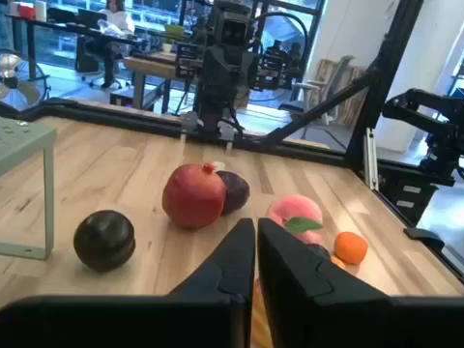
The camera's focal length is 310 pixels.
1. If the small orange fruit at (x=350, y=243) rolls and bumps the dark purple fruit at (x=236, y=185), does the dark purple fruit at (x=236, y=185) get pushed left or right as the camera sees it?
left
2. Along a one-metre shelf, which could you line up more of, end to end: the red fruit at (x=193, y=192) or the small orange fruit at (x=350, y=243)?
the small orange fruit
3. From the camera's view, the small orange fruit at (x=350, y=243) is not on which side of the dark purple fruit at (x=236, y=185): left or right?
left
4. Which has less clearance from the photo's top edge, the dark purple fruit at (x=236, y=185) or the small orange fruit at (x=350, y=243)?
the dark purple fruit
